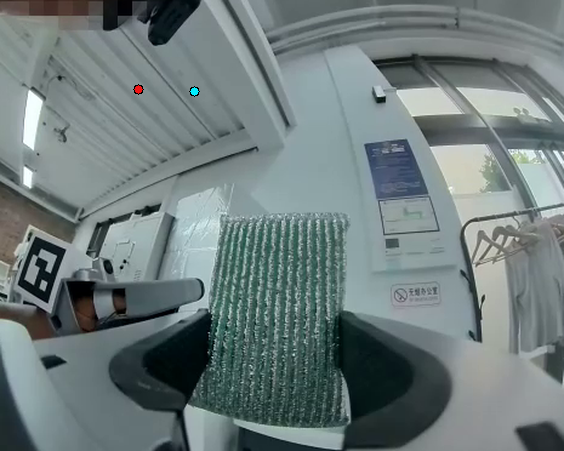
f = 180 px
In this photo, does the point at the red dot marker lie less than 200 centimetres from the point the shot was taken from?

yes

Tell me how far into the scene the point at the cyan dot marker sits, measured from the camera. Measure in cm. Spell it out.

one hundred twenty centimetres

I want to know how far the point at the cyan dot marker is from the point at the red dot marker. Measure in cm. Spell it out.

fifty-two centimetres

